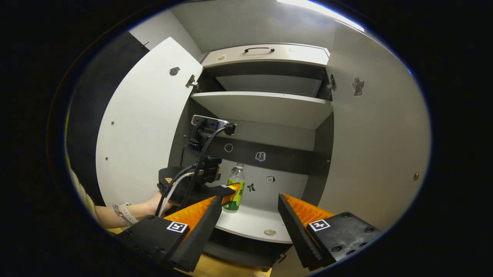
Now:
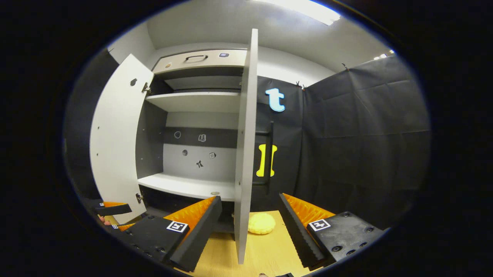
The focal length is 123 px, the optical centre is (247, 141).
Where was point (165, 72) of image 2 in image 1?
[217, 65]
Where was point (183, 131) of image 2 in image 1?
[236, 145]
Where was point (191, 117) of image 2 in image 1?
[249, 127]
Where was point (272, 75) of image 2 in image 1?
hidden
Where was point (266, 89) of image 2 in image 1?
hidden
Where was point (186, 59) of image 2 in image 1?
[245, 51]
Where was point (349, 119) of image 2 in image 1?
out of view
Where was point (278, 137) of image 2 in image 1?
hidden
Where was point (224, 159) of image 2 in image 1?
[285, 186]
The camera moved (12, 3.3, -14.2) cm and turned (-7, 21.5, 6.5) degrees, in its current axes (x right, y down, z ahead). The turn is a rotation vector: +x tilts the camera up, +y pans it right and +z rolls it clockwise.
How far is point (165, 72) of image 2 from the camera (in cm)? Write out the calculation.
In image 1: (217, 65)
Lens distortion: too large to triangulate
Depth by eye ≈ 41.0 cm
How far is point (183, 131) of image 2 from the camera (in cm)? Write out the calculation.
In image 1: (236, 145)
Lens distortion: too large to triangulate
Depth by eye ≈ 64.6 cm
